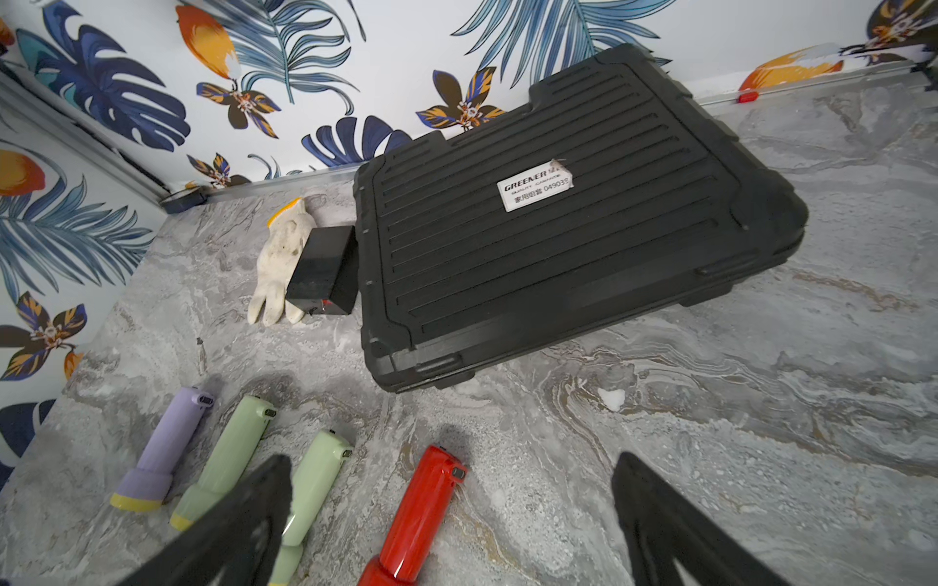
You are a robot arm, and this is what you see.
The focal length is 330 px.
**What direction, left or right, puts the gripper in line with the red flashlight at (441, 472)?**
left

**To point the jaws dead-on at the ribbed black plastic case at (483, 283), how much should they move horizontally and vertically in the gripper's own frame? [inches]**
right by 0.9 / down by 1.5

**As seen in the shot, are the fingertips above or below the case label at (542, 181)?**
Below

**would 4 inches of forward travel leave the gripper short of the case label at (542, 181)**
Yes

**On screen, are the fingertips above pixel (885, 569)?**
Yes

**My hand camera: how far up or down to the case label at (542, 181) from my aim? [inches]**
up by 1.2

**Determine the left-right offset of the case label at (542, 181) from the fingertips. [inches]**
right by 3.2

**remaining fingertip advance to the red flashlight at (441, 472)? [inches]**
4.5

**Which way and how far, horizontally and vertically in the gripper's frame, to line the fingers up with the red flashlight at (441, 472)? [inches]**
left by 0.5 / down by 6.3

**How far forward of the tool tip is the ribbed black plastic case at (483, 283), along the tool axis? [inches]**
7.6

